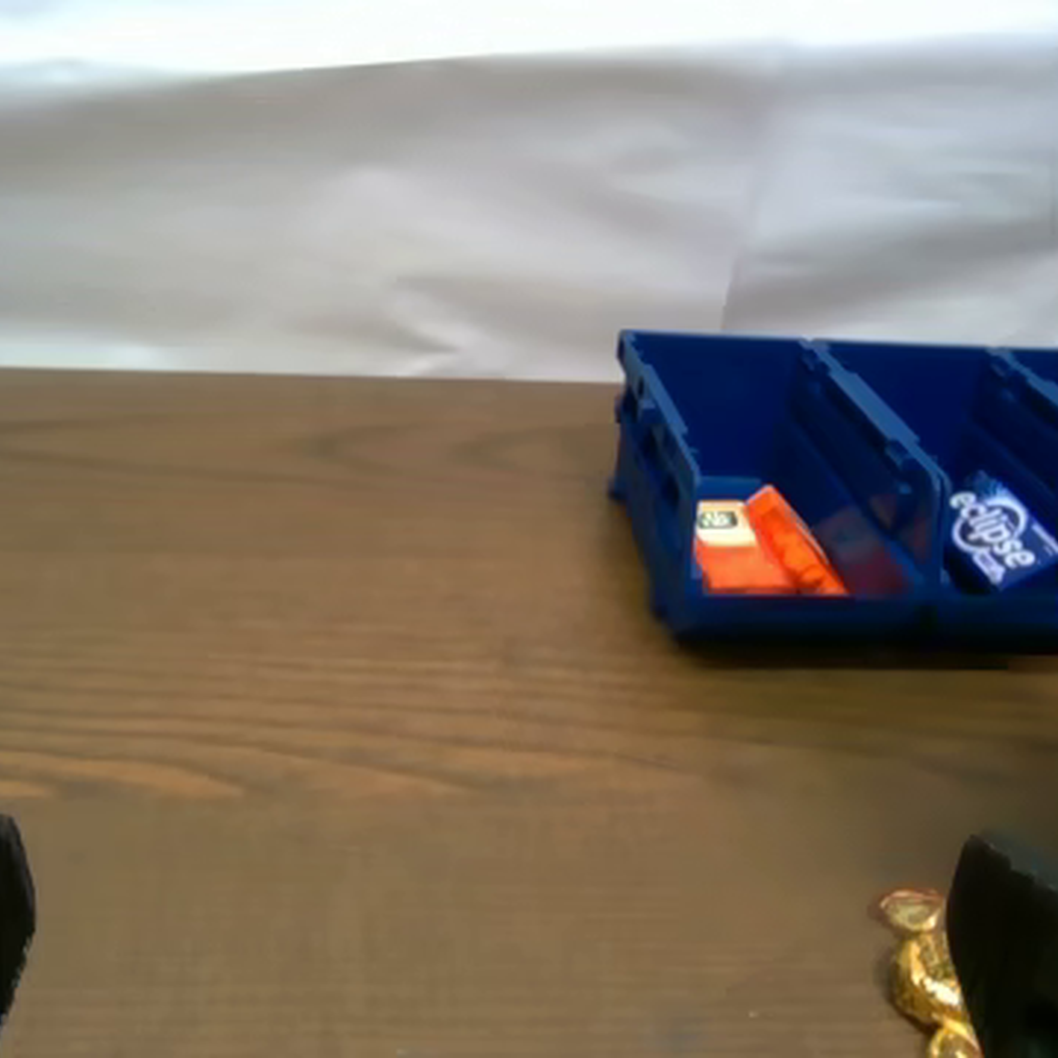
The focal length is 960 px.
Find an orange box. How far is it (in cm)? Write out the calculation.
Pixel: (780, 530)
Opposite edges: (753, 495), (834, 596)
Apparent size = √((834 - 753)² + (596 - 495)²) = 129 px
Physical size ≈ 5.8 cm
Distance = focal length × physical size / apparent size = 960 × 5.8 / 129 = 43.2 cm
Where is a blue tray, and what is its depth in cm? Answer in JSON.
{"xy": [859, 424], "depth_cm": 41.0}
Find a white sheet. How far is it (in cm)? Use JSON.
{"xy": [271, 186], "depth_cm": 56.1}
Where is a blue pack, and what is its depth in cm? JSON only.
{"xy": [1003, 548], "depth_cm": 41.6}
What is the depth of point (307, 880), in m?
0.29
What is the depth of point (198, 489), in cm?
49.4
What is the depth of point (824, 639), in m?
0.41
